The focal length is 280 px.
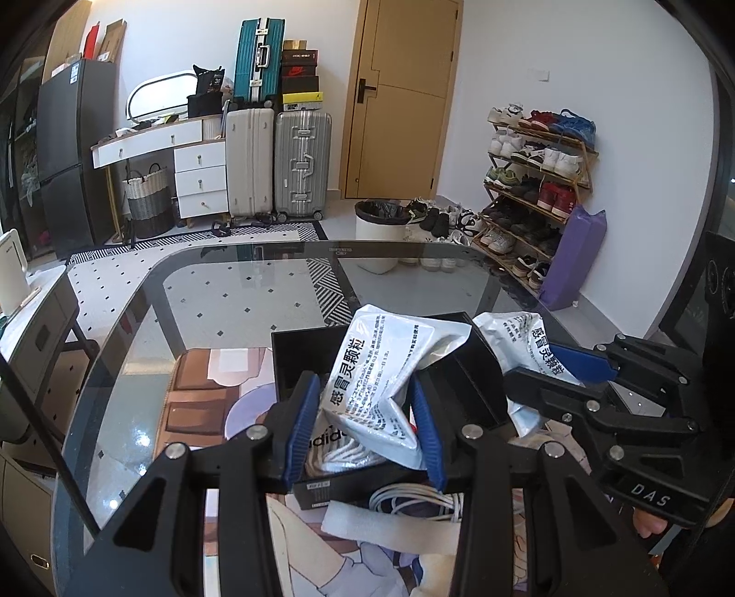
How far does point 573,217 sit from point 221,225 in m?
1.99

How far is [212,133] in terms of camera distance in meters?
1.28

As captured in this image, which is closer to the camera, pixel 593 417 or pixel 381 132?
pixel 593 417

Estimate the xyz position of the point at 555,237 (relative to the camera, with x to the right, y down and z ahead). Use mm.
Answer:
(1046, -374, 1276)

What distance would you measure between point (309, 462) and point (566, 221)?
1.50m

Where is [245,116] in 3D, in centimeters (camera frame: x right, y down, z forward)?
(-69.6, -109.1, 125.5)

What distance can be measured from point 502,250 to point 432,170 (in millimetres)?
1169

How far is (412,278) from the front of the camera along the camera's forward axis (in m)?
0.46

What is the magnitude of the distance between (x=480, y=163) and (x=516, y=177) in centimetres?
56.5

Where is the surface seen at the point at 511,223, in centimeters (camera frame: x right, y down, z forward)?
(87.3, -49.0, 148.0)

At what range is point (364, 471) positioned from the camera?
0.430ft

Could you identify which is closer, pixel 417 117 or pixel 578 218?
pixel 578 218

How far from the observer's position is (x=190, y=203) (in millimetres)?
1464

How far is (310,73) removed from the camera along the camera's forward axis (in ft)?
4.35

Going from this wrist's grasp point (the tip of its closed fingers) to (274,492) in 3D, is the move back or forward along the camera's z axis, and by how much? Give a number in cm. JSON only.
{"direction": "back", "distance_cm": 6.6}

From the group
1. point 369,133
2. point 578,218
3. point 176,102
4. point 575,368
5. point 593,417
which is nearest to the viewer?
point 593,417

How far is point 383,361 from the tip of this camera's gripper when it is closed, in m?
0.02

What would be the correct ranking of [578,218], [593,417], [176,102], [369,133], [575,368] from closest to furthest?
[593,417] < [575,368] < [578,218] < [176,102] < [369,133]

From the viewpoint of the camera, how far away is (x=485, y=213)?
1.68m

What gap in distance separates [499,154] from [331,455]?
1.75m

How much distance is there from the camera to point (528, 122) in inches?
43.25

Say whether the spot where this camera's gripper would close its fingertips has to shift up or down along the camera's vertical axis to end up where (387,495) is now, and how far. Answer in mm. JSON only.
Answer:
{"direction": "down", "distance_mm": 93}

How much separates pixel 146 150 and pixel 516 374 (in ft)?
6.51

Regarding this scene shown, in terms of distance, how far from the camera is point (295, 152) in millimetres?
1493

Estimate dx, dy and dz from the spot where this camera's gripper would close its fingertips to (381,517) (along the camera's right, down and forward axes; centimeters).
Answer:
(1.0, 9.4, 0.5)

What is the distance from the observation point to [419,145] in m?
2.18

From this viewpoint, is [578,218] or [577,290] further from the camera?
[577,290]
